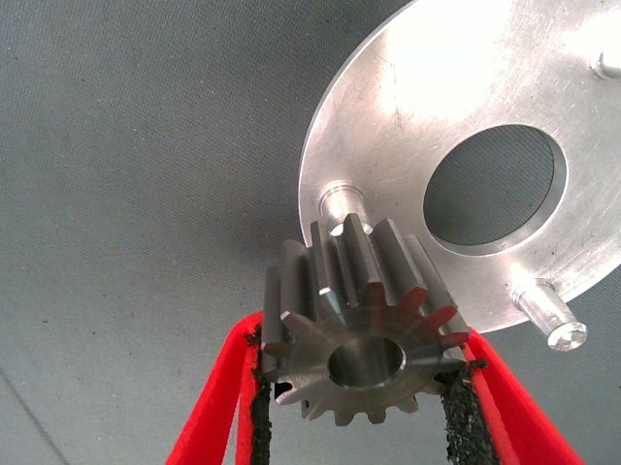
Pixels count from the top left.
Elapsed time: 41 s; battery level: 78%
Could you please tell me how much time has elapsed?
The elapsed time is 41 s.
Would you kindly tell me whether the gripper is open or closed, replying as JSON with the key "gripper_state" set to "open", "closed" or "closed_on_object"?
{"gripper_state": "closed_on_object"}
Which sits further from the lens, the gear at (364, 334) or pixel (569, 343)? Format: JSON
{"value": "pixel (569, 343)"}
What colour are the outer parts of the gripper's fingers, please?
Bright red.
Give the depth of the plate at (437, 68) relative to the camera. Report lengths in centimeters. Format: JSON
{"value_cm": 11.1}
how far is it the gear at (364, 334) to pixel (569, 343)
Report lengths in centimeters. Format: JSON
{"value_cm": 10.9}
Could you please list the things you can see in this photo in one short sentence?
I can see a toothed metal gear, a round metal plate with pegs and a central hole, a gripper's fingers, and a dark grey surface.
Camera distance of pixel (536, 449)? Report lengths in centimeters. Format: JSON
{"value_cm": 6.2}
